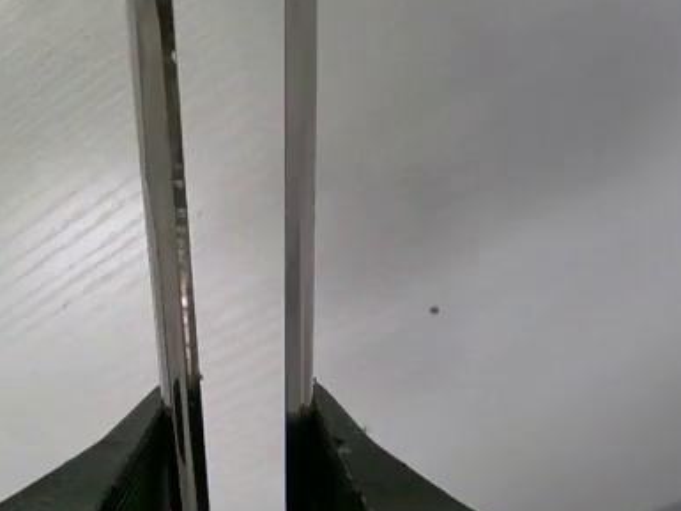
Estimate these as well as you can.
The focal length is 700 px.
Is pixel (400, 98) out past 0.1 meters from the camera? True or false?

True

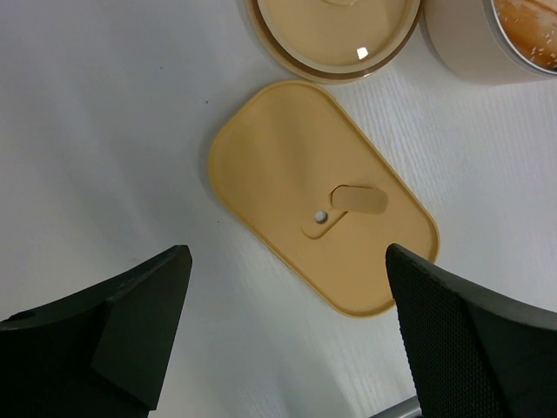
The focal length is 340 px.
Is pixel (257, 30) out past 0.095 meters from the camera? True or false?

True

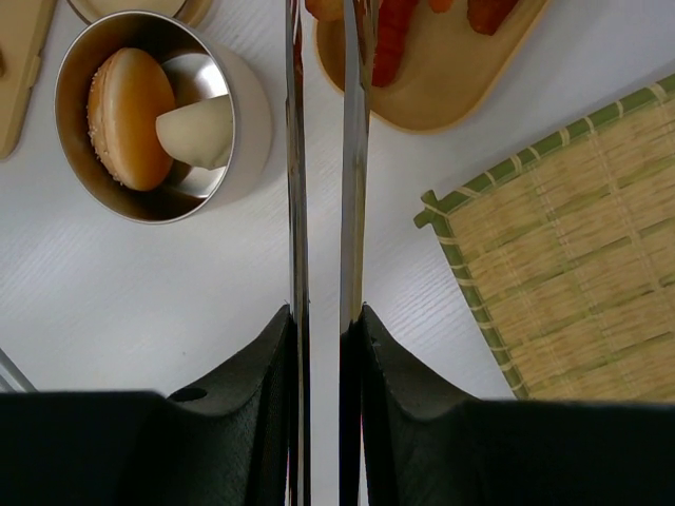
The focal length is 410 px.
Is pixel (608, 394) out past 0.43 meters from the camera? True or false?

False

